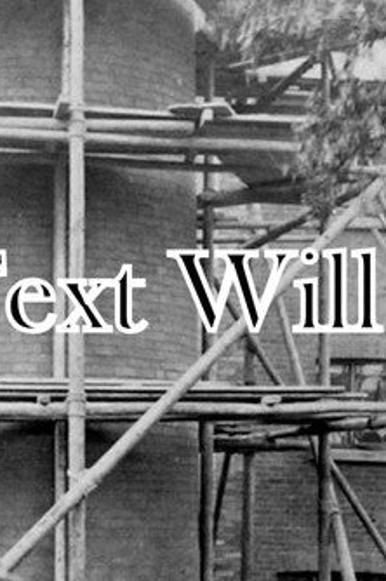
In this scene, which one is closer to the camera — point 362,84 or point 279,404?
point 362,84

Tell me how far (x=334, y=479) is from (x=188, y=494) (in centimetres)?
493

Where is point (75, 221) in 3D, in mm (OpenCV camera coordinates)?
(-895, -524, 12609)

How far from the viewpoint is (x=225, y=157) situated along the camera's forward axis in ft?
45.6

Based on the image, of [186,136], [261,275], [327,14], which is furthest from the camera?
[261,275]

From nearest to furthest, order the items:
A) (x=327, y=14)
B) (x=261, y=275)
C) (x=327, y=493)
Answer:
(x=327, y=14), (x=327, y=493), (x=261, y=275)

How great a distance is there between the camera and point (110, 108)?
13350mm

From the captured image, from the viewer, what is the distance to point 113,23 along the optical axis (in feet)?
46.2

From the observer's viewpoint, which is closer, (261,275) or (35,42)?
(35,42)

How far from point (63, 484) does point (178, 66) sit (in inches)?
153

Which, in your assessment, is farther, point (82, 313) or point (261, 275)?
point (261, 275)

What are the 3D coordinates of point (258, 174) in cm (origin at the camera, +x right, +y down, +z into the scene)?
(62, -110, 1582)

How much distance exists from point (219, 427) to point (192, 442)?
68.0 inches

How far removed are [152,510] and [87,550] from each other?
0.72 meters

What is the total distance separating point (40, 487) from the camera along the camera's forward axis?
13475 mm

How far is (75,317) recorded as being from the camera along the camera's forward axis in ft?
41.1

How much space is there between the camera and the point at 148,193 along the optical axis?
14.2 meters

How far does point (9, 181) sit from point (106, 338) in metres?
1.54

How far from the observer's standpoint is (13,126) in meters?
12.9

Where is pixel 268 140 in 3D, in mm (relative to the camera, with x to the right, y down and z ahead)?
(637, -1270, 14048)

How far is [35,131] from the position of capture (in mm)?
12769

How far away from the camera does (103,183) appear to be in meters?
14.0

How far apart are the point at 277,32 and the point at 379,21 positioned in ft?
4.72
